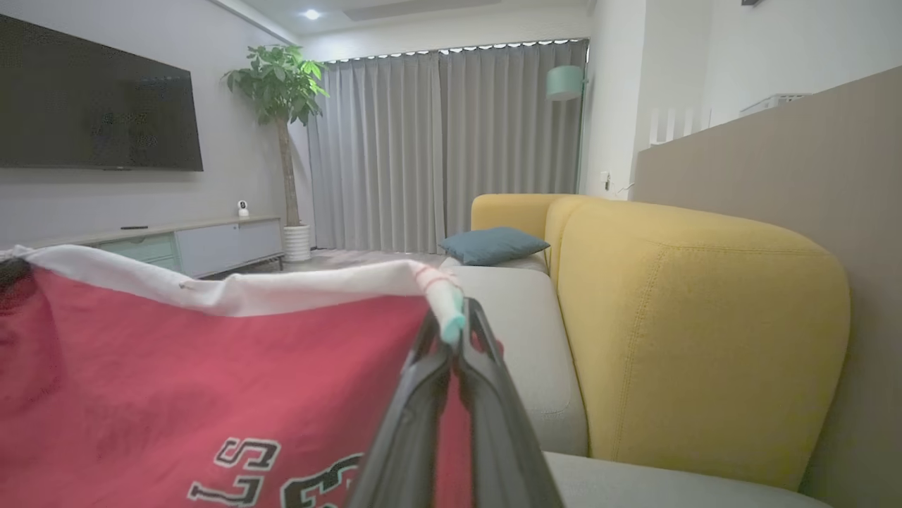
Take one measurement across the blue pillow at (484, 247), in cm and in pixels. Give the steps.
Actual size ≈ 50.9 cm
Endpoints: (448, 253), (543, 239)
Apparent size = sqrt((543 - 448)^2 + (253 - 239)^2) = 96 px
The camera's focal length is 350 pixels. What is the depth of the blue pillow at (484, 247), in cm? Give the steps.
Depth = focal length * actual size / apparent size = 350 * 50.9 / 96 = 185.6 cm
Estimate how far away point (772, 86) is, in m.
1.054
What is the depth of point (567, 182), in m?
3.616
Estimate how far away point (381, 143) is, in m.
3.915
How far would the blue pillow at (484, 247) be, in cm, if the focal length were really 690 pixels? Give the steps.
Depth = focal length * actual size / apparent size = 690 * 50.9 / 96 = 365.8 cm
